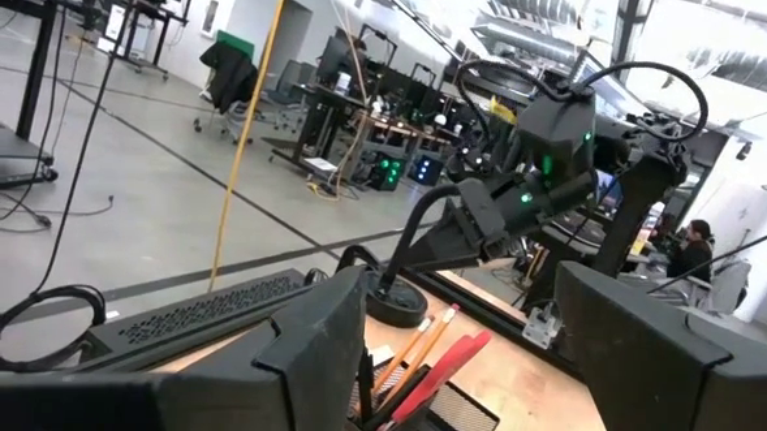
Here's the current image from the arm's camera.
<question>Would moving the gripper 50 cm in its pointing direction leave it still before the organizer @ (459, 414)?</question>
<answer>no</answer>
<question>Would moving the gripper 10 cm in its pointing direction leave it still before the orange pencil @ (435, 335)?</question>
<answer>yes</answer>
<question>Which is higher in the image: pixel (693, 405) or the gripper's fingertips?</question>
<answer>the gripper's fingertips</answer>
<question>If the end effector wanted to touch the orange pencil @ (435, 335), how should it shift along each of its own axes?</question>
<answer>0.3 cm to the right, 19.3 cm down, 22.9 cm forward</answer>
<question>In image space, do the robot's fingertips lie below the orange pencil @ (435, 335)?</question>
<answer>no</answer>
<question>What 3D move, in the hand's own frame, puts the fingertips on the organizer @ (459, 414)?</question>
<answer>3.2 cm to the right, 32.4 cm down, 26.2 cm forward</answer>
